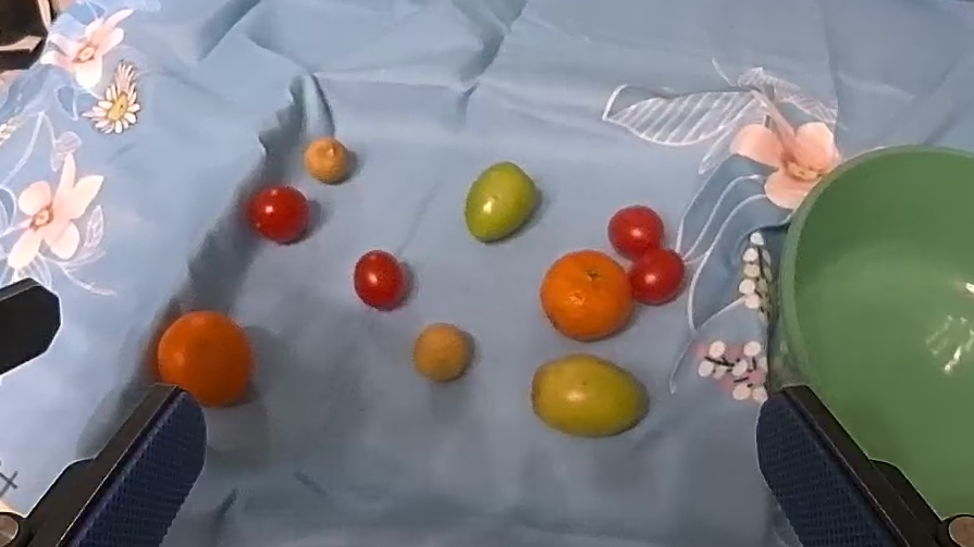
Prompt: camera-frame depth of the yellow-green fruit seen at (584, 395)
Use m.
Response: 0.262 m

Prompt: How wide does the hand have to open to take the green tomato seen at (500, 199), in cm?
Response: 4.3 cm

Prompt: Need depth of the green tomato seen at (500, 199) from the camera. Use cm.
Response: 34.7 cm

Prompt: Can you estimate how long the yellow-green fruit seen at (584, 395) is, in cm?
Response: 4.8 cm

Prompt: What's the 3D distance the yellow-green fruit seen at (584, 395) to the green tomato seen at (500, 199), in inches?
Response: 4.7 in

